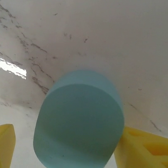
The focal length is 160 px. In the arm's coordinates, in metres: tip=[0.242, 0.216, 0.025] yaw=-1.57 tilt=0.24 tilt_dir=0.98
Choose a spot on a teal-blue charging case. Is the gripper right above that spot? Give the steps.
Teal-blue charging case: pixel (79, 122)
Going straight down, the gripper lands at: (65, 130)
Gap right in the picture: about 0.009 m
Gap up in the picture: about 0.014 m
Picture right, in the arm's axes = (cos(yaw), sin(yaw)) = (cos(-1.57), sin(-1.57)) = (0.001, -1.000)
Picture up, in the arm's axes = (-sin(yaw), cos(yaw)) = (1.000, 0.001)
Move = gap right * picture right + gap up * picture up = 0.009 * (0.001, -1.000) + 0.014 * (1.000, 0.001) = (0.014, -0.009) m
Goal = tip + move = (0.242, 0.216) + (0.014, -0.009) = (0.256, 0.207) m
Length of the move = sqrt(0.014^2 + (-0.009)^2) = 0.017 m
Lined up (within 0.02 m)? 0.017 < 0.02, so yes
